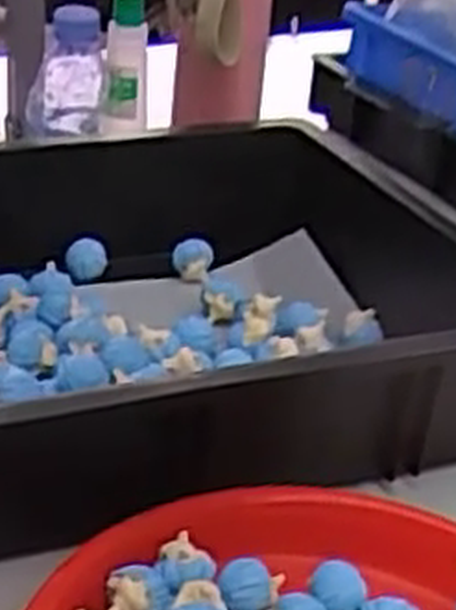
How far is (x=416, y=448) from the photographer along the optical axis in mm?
637

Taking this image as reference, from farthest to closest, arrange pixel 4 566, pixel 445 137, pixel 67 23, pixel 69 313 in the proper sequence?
pixel 445 137 > pixel 67 23 > pixel 69 313 > pixel 4 566

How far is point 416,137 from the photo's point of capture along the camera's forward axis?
0.972 metres

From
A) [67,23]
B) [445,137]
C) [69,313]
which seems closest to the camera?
[69,313]

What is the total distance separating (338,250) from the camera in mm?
832

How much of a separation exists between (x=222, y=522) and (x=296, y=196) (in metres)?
0.312

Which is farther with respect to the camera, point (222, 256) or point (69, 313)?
point (222, 256)

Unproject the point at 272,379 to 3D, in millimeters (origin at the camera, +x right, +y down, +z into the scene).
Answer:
(20, 35, 557)

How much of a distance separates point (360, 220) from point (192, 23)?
0.184 metres

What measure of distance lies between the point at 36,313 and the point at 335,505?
223 millimetres

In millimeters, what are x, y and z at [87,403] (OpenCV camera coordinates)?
(-62, 43, 524)

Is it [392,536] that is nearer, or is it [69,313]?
[392,536]

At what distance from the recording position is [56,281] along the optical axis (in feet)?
2.431

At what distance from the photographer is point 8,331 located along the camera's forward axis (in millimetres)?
691

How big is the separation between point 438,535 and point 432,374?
82 mm

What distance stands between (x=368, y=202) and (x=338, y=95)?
26.5 cm

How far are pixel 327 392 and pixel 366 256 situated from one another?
271mm

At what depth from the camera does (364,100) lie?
1.041 m

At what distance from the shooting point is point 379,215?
0.818m

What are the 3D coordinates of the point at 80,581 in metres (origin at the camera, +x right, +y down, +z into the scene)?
(-0.064, 0.119, 0.510)

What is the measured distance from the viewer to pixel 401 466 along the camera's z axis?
0.639m

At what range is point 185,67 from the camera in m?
0.874
